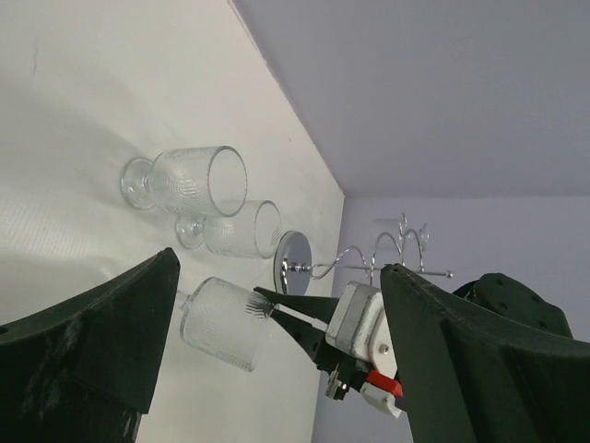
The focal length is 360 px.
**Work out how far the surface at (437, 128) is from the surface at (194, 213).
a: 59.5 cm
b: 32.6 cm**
a

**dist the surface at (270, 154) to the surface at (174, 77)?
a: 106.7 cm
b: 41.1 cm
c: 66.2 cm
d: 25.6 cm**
d

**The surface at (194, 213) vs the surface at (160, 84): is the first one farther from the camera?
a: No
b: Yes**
a

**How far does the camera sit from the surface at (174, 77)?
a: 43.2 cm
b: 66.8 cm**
a

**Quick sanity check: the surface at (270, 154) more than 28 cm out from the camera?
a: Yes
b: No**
a

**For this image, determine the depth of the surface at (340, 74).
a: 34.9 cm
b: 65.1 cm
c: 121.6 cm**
b

